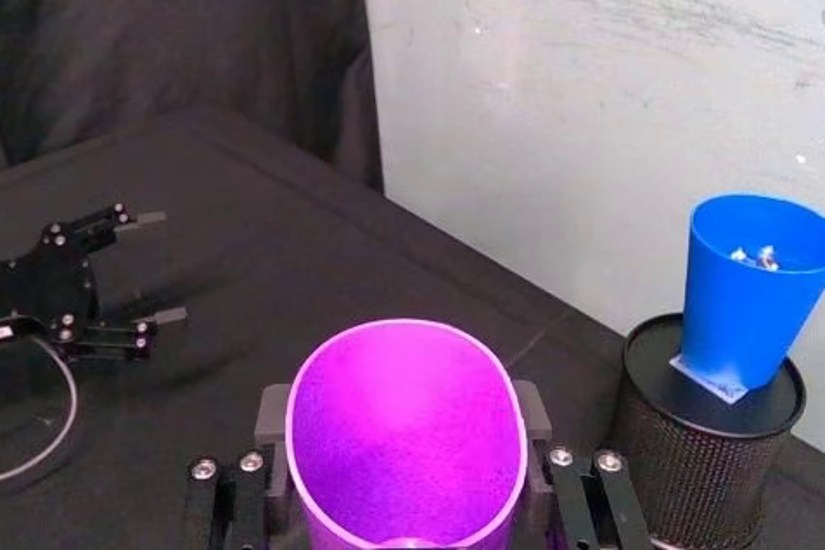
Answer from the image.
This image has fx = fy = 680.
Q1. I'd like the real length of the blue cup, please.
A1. 9.8 cm

